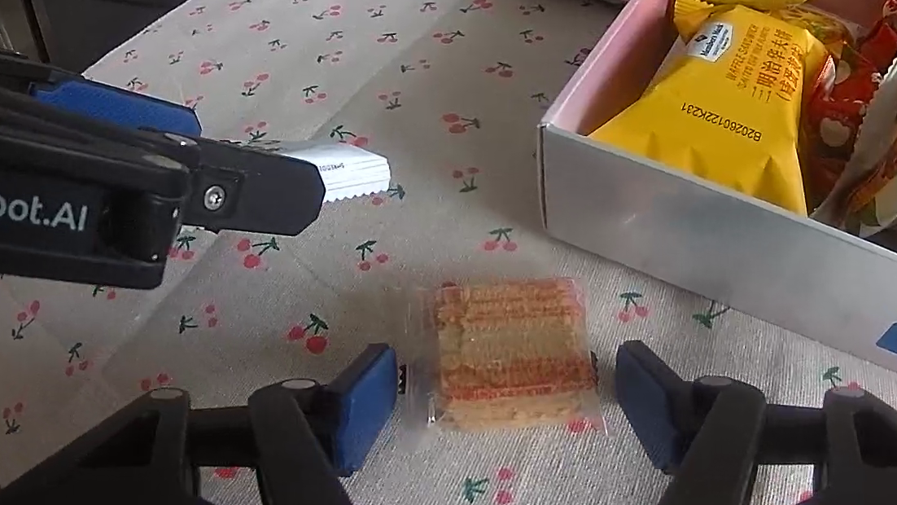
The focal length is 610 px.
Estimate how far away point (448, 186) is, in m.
0.224
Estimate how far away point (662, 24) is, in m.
0.230
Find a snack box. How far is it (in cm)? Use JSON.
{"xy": [752, 263], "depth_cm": 15.7}
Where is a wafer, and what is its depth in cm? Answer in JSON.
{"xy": [509, 354], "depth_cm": 13.7}
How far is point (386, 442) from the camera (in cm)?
15.1
